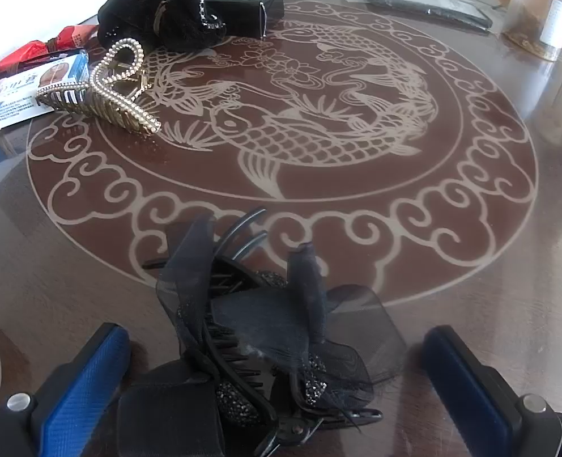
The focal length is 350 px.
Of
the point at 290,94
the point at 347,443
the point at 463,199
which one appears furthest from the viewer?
the point at 290,94

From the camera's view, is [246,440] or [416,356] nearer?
[246,440]

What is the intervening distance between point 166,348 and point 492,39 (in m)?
0.43

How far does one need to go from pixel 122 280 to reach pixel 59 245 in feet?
0.14

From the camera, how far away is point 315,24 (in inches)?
10.89

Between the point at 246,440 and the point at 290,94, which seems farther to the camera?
the point at 290,94

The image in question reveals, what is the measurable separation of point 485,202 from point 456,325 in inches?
2.85

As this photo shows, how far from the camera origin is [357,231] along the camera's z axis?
0.475 feet

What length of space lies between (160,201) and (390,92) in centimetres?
16.0

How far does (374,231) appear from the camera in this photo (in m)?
0.14

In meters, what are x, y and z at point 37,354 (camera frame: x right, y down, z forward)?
(-0.096, 0.050, 0.107)

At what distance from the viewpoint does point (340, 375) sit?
95 mm

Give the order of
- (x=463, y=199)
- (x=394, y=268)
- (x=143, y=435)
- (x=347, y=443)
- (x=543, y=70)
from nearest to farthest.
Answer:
(x=143, y=435) < (x=347, y=443) < (x=394, y=268) < (x=463, y=199) < (x=543, y=70)

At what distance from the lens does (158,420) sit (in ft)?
0.25

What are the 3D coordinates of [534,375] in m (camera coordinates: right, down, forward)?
(0.103, 0.059, 0.105)

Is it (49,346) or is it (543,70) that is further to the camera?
(543,70)

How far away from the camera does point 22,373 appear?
0.334ft

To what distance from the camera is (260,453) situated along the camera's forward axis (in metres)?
0.08

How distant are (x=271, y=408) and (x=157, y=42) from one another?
0.868ft

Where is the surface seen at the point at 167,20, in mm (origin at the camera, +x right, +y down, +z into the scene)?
(-83, -153, 215)

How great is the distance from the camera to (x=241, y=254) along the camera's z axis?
0.450ft

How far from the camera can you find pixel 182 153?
17.1cm

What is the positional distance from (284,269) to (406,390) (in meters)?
0.07
